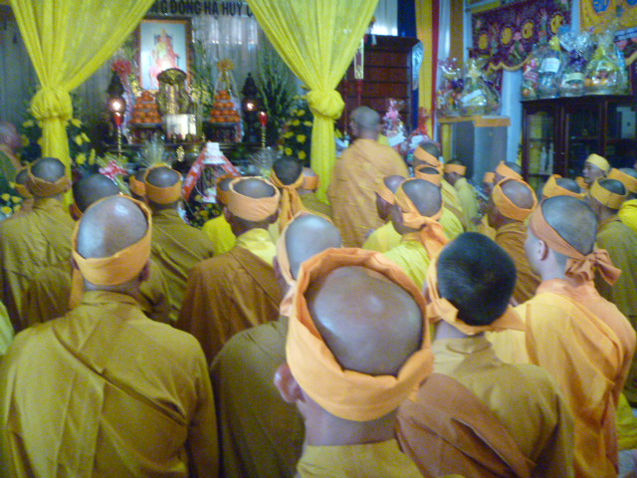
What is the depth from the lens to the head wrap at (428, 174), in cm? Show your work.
Edge pixels: (415, 169), (442, 179)
Real span parallel to the image plane ≈ 18.1 cm
Span in the image = sqrt((442 - 415)^2 + (179 - 169)^2) = 29 px
Focal length ≈ 640 px
Depth = focal length * real span / span in the image = 640 * 18.1 / 29 = 399.4 cm
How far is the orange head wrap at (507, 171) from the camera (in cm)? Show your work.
Edge pixels: (495, 178), (523, 178)
Real span parallel to the image plane ≈ 18.3 cm
Span in the image = 523 - 495 = 28 px
Depth = focal length * real span / span in the image = 640 * 18.3 / 28 = 418.3 cm
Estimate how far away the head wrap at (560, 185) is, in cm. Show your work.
Edge pixels: (541, 193), (584, 193)
Real span parallel to the image plane ≈ 20.7 cm
Span in the image = 584 - 541 = 43 px
Depth = focal length * real span / span in the image = 640 * 20.7 / 43 = 308.1 cm
